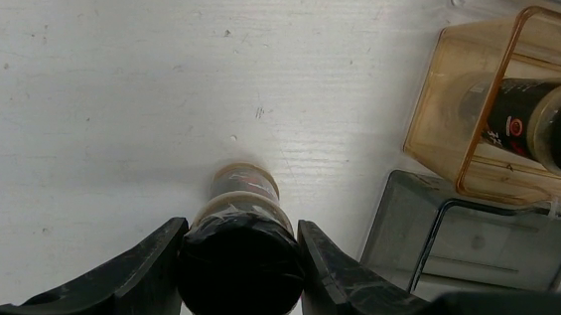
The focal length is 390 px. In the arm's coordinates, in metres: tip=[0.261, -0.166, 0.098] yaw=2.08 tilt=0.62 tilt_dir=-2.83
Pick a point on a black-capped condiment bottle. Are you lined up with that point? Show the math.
Black-capped condiment bottle: pixel (241, 265)
Spot straight below the gripper: (242, 228)
Error right in the image ≈ -0.002 m
Error up in the image ≈ -0.006 m
Image right, in the arm's axes = (cos(yaw), sin(yaw)) = (cos(2.08), sin(2.08)) = (-0.487, 0.873)
Image up, in the arm's axes = (-sin(yaw), cos(yaw)) = (-0.873, -0.487)
Move = error right · image right + error up · image up = -0.002 · (-0.487, 0.873) + (-0.006) · (-0.873, -0.487) = (0.006, 0.001) m
Goal = tip + move = (0.261, -0.166) + (0.006, 0.001) = (0.267, -0.165) m
Distance to move = √(0.006² + 0.001²) = 0.006 m
Lined up (within 0.02 m)? 0.006 < 0.02, so yes
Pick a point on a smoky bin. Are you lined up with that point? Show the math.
Smoky bin: pixel (463, 251)
Spot straight below the gripper: (242, 228)
Error right in the image ≈ 0.155 m
Error up in the image ≈ -0.058 m
Image right, in the arm's axes = (cos(yaw), sin(yaw)) = (cos(2.08), sin(2.08)) = (-0.487, 0.873)
Image up, in the arm's axes = (-sin(yaw), cos(yaw)) = (-0.873, -0.487)
Move = error right · image right + error up · image up = 0.155 · (-0.487, 0.873) + (-0.058) · (-0.873, -0.487) = (-0.025, 0.164) m
Goal = tip + move = (0.261, -0.166) + (-0.025, 0.164) = (0.236, -0.002) m
Distance to move = √((-0.025)² + 0.164²) = 0.166 m
Lined up (within 0.02 m)? 0.166 ≥ 0.02, so no
